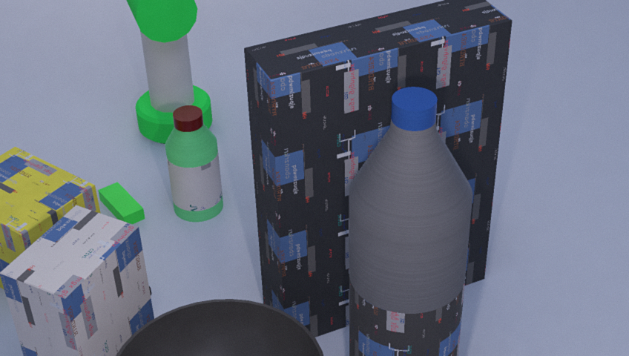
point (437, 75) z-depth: 0.795 metres.
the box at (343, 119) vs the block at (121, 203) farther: The block.
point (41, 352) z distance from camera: 0.788 metres.
